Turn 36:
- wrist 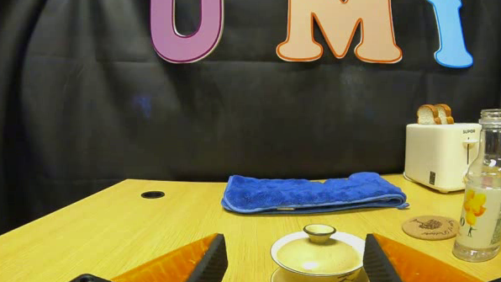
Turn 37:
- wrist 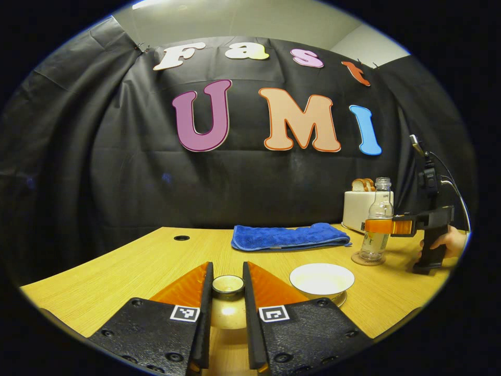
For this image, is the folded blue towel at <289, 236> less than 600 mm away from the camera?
Yes
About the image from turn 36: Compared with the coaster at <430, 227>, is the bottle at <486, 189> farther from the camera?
No
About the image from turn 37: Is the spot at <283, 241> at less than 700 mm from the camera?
Yes
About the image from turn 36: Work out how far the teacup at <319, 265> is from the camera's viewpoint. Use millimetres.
175
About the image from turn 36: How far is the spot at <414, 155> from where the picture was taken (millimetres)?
558
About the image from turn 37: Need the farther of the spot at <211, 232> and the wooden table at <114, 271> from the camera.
spot at <211, 232>
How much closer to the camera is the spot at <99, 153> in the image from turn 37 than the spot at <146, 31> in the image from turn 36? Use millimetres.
239
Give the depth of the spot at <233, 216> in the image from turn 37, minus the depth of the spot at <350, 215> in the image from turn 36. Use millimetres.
207
